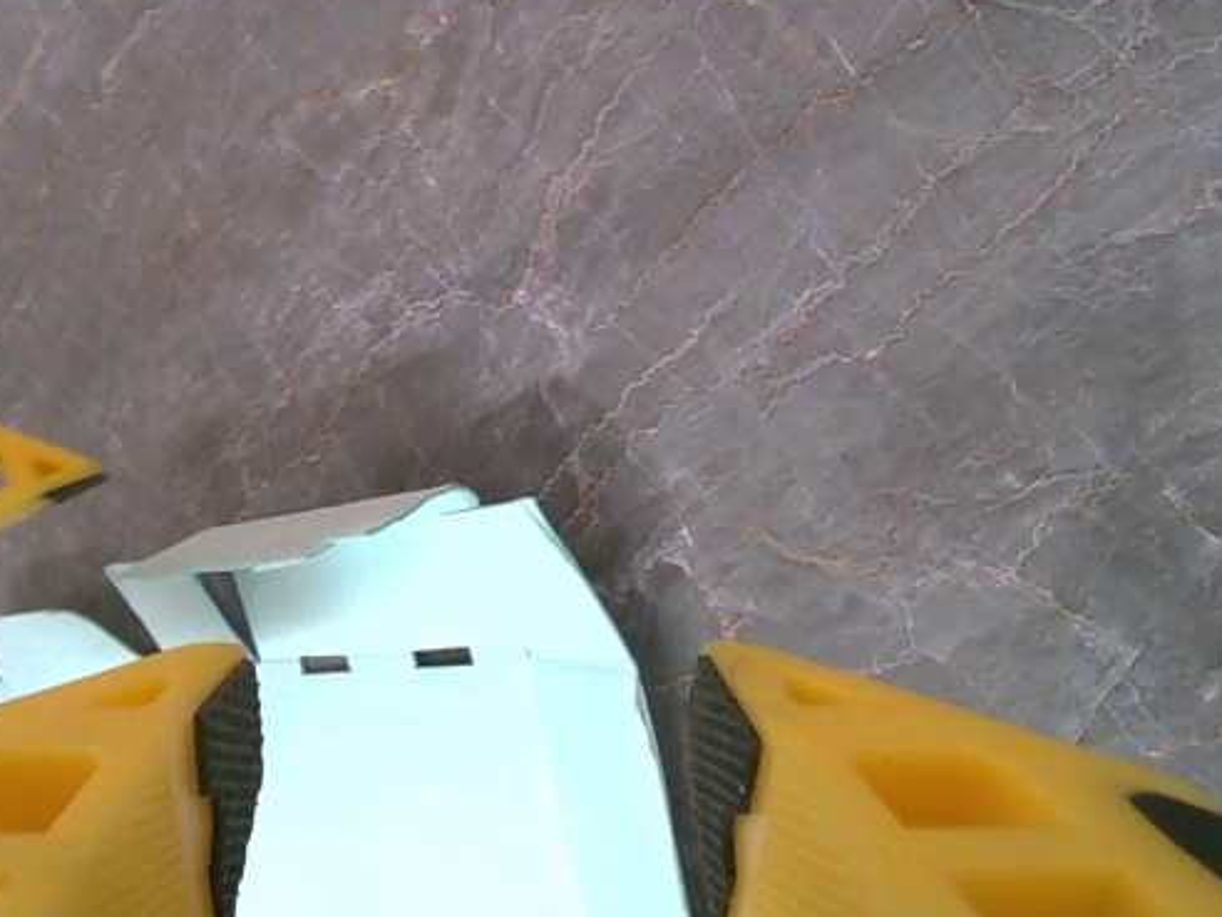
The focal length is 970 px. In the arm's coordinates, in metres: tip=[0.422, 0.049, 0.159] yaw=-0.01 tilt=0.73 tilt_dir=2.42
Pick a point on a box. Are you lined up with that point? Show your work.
Box: pixel (438, 714)
Going straight down, the gripper lands at: (835, 479)
Error right in the image ~ -0.104 m
Error up in the image ~ -0.073 m
Image right, in the arm's axes = (cos(yaw), sin(yaw)) = (cos(-0.01), sin(-0.01)) = (1.000, -0.010)
Image up, in the arm's axes = (-sin(yaw), cos(yaw)) = (0.010, 1.000)
Move = error right * image right + error up * image up = -0.104 * (1.000, -0.010) + (-0.073) * (0.010, 1.000) = (-0.105, -0.072) m
New position = tip + move = (0.422, 0.049) + (-0.105, -0.072) = (0.317, -0.023) m
Length of the move = sqrt((-0.105)**2 + (-0.072)**2) = 0.127 m
Lined up (within 0.02 m)? 0.127 >= 0.02, so no
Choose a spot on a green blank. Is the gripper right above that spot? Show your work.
Green blank: pixel (435, 764)
Going straight down, the gripper lands at: (835, 479)
Error right in the image ~ -0.106 m
Error up in the image ~ -0.088 m
Image right, in the arm's axes = (cos(yaw), sin(yaw)) = (cos(-0.01), sin(-0.01)) = (1.000, -0.010)
Image up, in the arm's axes = (-sin(yaw), cos(yaw)) = (0.010, 1.000)
Move = error right * image right + error up * image up = -0.106 * (1.000, -0.010) + (-0.088) * (0.010, 1.000) = (-0.107, -0.087) m
New position = tip + move = (0.422, 0.049) + (-0.107, -0.087) = (0.315, -0.038) m
Length of the move = sqrt((-0.107)**2 + (-0.087)**2) = 0.138 m
Lined up (within 0.02 m)? 0.138 >= 0.02, so no
